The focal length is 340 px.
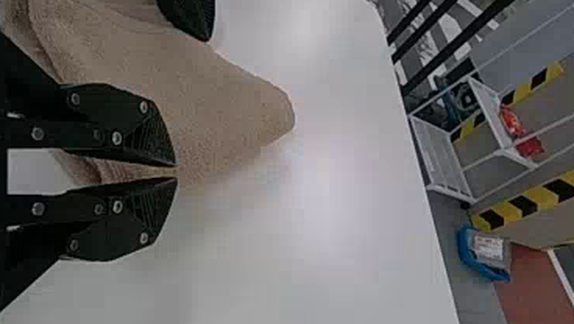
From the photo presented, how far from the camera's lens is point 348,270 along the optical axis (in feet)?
1.038

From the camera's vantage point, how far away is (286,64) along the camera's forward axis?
0.446m

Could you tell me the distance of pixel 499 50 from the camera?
87.01 inches

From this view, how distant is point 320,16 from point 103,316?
524 mm

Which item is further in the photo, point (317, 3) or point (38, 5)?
point (317, 3)

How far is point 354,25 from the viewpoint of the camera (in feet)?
2.019

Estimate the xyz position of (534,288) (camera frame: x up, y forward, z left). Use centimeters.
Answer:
(-79.1, 205.2, -153.7)

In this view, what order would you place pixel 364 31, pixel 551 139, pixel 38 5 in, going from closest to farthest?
pixel 38 5
pixel 364 31
pixel 551 139

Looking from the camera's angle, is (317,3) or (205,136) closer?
(205,136)

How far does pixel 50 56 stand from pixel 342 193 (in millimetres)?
293

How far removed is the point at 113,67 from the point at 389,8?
3.657 meters

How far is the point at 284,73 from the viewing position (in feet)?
1.424

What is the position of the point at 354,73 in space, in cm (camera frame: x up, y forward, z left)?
(13.6, 52.3, -10.4)

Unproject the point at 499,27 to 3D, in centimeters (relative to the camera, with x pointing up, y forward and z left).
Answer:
(90.7, 226.1, -143.0)

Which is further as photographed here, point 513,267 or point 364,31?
point 513,267

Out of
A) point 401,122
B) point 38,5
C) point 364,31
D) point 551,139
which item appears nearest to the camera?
point 38,5

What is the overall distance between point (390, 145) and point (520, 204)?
5.987 feet

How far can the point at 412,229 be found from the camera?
1.295 feet

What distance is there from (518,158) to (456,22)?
3606mm

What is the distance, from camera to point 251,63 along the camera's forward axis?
0.412 meters

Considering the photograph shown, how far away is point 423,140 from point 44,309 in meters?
2.204

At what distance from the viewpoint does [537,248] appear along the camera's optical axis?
2332mm

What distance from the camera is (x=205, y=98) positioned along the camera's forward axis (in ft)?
1.040
